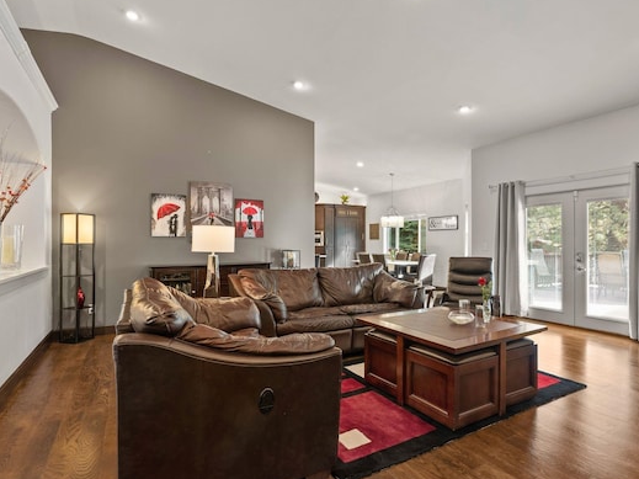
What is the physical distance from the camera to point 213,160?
5745mm

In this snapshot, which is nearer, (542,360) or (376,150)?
(542,360)

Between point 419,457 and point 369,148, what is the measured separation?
6125 mm

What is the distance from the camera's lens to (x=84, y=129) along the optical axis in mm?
4932

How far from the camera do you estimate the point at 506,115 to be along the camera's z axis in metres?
5.05

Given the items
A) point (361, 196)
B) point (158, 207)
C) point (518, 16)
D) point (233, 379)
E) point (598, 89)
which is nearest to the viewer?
point (233, 379)

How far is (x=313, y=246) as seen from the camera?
21.7 ft

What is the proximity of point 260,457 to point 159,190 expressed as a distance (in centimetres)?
454

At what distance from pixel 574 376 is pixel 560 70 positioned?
3079 millimetres

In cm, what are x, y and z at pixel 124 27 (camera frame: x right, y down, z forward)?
(-231, -252, 455)

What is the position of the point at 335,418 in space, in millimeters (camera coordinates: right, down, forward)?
(80, 877, 1805)

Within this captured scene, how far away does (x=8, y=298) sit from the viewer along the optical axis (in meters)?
3.15

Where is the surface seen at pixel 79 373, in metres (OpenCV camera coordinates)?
(-2.22, 1.25, 3.50)

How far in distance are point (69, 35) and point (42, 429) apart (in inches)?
185

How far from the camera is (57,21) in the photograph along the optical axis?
458 centimetres

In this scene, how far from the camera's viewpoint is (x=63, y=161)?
15.9ft

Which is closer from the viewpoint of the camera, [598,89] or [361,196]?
[598,89]

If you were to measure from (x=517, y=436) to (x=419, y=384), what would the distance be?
2.14 feet

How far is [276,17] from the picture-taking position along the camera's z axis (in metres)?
3.81

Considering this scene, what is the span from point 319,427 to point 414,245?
8932mm

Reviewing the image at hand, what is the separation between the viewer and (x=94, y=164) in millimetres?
4996

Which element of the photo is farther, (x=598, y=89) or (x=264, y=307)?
(x=598, y=89)

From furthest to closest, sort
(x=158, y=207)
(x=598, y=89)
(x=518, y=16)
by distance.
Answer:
(x=158, y=207) → (x=598, y=89) → (x=518, y=16)
